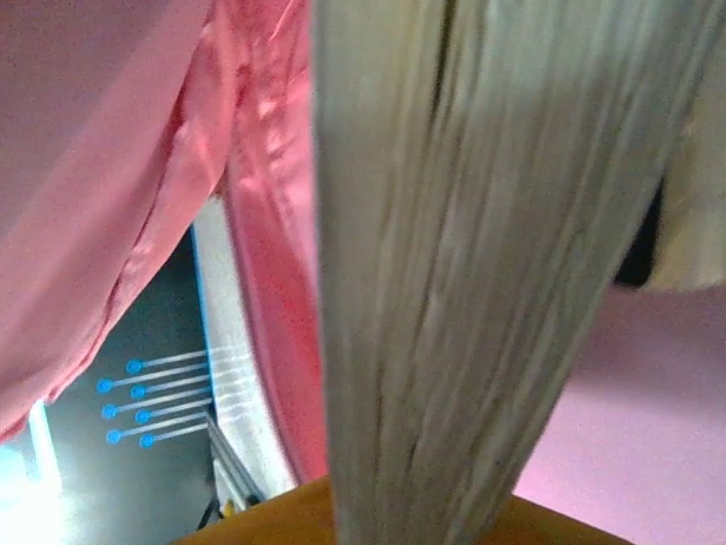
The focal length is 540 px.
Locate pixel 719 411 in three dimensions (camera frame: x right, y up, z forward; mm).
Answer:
(90, -35, 130)

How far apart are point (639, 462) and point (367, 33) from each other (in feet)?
0.500

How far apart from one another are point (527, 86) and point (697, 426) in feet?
0.411

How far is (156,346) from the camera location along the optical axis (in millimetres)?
743

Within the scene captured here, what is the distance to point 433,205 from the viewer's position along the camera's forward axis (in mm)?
53

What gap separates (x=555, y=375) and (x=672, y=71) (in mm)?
34

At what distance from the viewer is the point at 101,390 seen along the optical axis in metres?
0.715

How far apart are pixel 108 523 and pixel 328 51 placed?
85.3 cm

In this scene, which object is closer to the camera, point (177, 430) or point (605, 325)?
point (605, 325)

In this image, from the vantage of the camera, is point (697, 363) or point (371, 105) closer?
point (371, 105)

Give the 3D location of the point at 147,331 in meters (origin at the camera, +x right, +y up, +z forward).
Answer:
(-0.289, -0.079, 0.734)

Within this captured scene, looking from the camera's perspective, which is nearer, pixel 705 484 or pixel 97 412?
pixel 705 484

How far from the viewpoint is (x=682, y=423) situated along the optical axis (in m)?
0.139

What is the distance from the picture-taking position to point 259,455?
0.555 metres

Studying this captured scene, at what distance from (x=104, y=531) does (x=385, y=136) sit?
85.7 cm

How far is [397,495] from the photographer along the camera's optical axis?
0.058 m

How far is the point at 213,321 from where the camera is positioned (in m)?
0.659

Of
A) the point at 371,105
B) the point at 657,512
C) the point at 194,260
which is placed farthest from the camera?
the point at 194,260

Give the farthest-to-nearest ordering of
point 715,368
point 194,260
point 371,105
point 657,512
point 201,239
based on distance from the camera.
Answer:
point 194,260 > point 201,239 > point 657,512 > point 715,368 > point 371,105

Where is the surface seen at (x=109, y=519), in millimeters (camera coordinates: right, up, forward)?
(-348, -339, 739)

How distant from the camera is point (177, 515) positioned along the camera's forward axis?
2.578ft

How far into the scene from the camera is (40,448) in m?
0.688

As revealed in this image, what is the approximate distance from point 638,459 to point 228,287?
1.548ft
